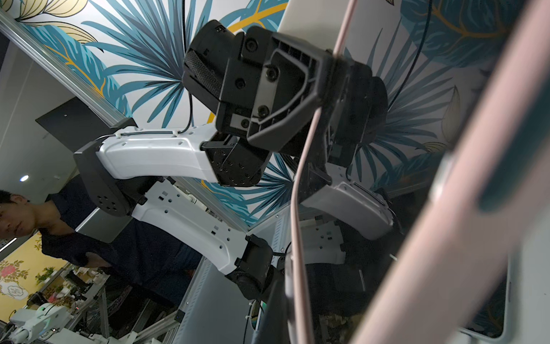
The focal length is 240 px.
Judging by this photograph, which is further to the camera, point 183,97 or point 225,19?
point 183,97

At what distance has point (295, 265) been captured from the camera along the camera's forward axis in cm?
8.4

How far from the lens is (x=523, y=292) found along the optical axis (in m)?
0.26

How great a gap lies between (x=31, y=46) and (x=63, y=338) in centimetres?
84.4

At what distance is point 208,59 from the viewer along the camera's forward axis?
0.722ft

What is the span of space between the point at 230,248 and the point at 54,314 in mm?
775

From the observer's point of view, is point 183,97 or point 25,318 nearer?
point 183,97

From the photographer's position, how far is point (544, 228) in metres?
0.27

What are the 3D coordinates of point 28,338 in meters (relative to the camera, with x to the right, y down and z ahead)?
(-0.709, 0.446, 0.793)

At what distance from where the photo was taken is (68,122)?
0.78m

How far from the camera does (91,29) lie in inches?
24.24

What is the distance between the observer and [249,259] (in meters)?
0.48

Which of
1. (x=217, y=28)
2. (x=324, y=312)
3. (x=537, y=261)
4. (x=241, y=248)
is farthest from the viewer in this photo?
(x=241, y=248)

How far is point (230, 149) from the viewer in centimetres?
26.5

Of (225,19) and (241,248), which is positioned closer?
(241,248)

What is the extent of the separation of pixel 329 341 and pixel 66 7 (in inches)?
32.94

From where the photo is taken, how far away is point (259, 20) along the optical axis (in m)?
0.53

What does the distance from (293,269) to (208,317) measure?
2.491ft

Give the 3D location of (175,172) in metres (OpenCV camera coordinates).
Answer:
(-0.130, 0.000, 0.332)

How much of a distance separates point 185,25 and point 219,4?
3.85 inches

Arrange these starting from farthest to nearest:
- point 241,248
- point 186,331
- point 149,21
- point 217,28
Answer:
point 186,331, point 149,21, point 241,248, point 217,28

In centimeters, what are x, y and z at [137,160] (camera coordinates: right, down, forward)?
(-18.8, -1.6, 35.2)

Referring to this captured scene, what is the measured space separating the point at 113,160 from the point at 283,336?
37.6cm
